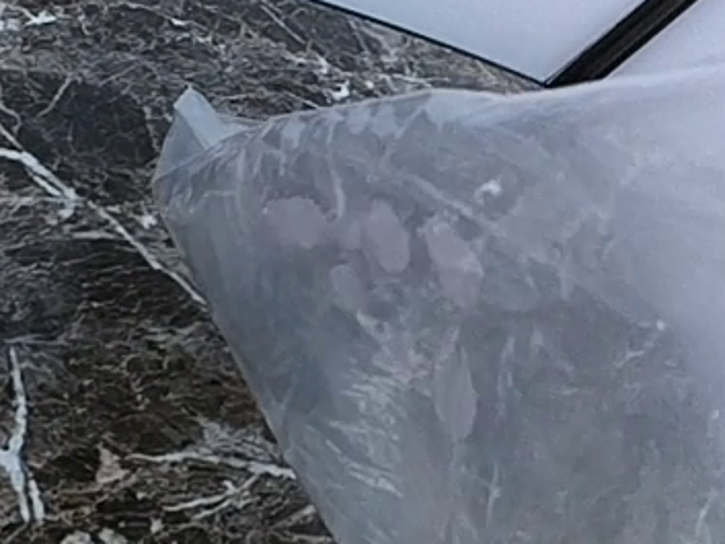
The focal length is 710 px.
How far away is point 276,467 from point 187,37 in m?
0.271

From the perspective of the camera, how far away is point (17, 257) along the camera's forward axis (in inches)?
10.75

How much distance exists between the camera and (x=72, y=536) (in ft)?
0.761

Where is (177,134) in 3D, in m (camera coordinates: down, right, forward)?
(-0.075, -0.099, 0.368)

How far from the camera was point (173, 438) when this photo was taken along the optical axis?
28.1 centimetres

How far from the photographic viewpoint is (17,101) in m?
0.312

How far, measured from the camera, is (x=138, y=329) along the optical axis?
29.6 centimetres

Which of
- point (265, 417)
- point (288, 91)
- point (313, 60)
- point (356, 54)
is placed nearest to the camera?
point (265, 417)

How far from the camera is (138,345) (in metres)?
0.291

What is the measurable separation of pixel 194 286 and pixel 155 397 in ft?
0.208

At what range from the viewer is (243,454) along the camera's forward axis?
29.8cm

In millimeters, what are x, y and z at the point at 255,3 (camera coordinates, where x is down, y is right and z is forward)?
(-199, -74, 490)

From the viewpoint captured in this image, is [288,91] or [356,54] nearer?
[288,91]

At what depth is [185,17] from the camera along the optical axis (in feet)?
1.406

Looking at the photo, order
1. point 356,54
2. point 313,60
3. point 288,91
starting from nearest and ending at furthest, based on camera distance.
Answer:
point 288,91 → point 313,60 → point 356,54

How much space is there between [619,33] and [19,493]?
788 millimetres

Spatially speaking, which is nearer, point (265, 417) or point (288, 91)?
point (265, 417)

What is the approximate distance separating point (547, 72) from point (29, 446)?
735 mm

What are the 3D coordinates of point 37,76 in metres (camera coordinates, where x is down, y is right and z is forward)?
(-0.103, -0.165, 0.328)

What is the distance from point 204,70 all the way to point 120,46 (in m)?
0.056

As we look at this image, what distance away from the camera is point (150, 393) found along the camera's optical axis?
0.284m

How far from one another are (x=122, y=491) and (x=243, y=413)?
71 millimetres
